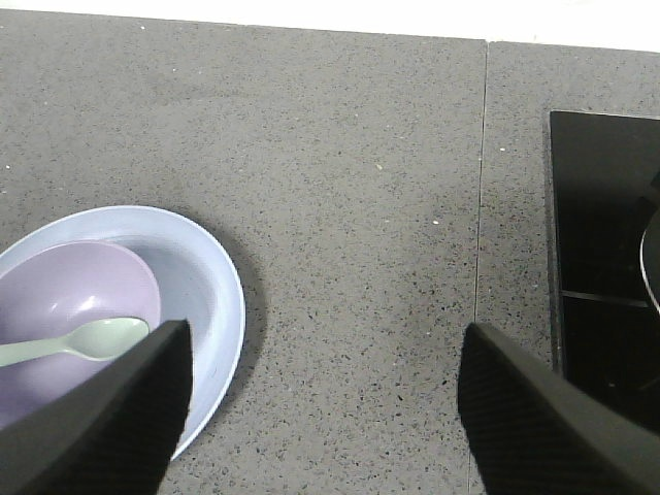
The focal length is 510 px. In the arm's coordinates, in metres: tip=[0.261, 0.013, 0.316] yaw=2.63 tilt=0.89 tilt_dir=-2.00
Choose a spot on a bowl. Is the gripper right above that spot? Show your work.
Bowl: pixel (67, 286)
Spot straight below the gripper: (354, 467)
Gap right in the picture ≈ -0.224 m
Gap up in the picture ≈ 0.129 m
Picture right, in the arm's axes = (cos(yaw), sin(yaw)) = (cos(2.63), sin(2.63)) = (-0.872, 0.490)
Picture up, in the arm's axes = (-sin(yaw), cos(yaw)) = (-0.490, -0.872)
Move = gap right * picture right + gap up * picture up = -0.224 * (-0.872, 0.490) + 0.129 * (-0.490, -0.872) = (0.132, -0.222) m
Target = tip + move = (0.261, 0.013) + (0.132, -0.222) = (0.393, -0.209) m
Length of the move = sqrt(0.132^2 + (-0.222)^2) = 0.258 m
Lined up (within 0.02 m)? 0.258 >= 0.02, so no
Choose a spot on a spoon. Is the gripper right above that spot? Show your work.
Spoon: pixel (99, 339)
Spot straight below the gripper: (354, 467)
Gap right in the picture ≈ -0.186 m
Gap up in the picture ≈ 0.084 m
Picture right, in the arm's axes = (cos(yaw), sin(yaw)) = (cos(2.63), sin(2.63)) = (-0.872, 0.490)
Picture up, in the arm's axes = (-sin(yaw), cos(yaw)) = (-0.490, -0.872)
Move = gap right * picture right + gap up * picture up = -0.186 * (-0.872, 0.490) + 0.084 * (-0.490, -0.872) = (0.121, -0.164) m
Target = tip + move = (0.261, 0.013) + (0.121, -0.164) = (0.382, -0.151) m
Length of the move = sqrt(0.121^2 + (-0.164)^2) = 0.204 m
Lined up (within 0.02 m)? 0.204 >= 0.02, so no
